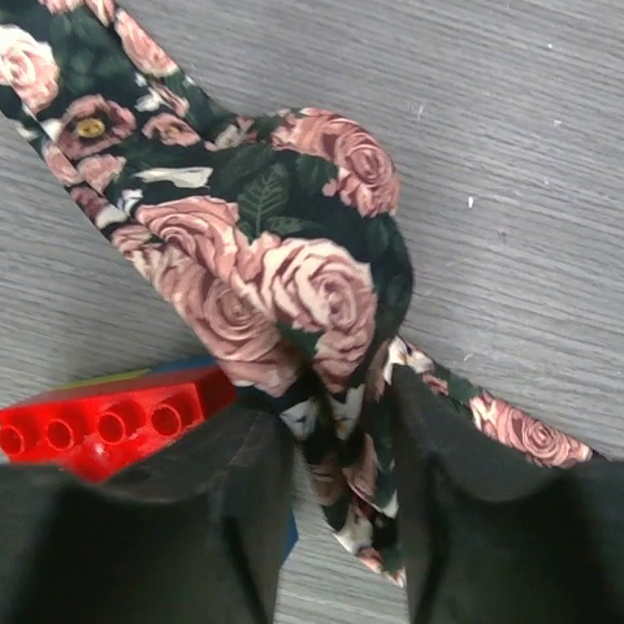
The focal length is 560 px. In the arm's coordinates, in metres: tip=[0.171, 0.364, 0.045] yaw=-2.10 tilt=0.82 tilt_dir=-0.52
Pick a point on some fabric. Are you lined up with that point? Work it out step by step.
Fabric: at (241, 204)
Spot straight below the gripper: (341, 377)
Gap right in the picture: about -0.021 m
Gap up in the picture: about 0.042 m
Picture right, in the arm's axes = (cos(yaw), sin(yaw)) = (cos(-2.10), sin(-2.10)) = (-0.505, -0.863)
Picture up, in the arm's axes = (-sin(yaw), cos(yaw)) = (0.863, -0.505)
Move = gap right * picture right + gap up * picture up = -0.021 * (-0.505, -0.863) + 0.042 * (0.863, -0.505) = (0.047, -0.003) m
Target = tip + move = (0.171, 0.364) + (0.047, -0.003) = (0.218, 0.361) m
Distance to move = sqrt(0.047^2 + (-0.003)^2) = 0.047 m
Lined up (within 0.02 m)? 0.047 >= 0.02, so no
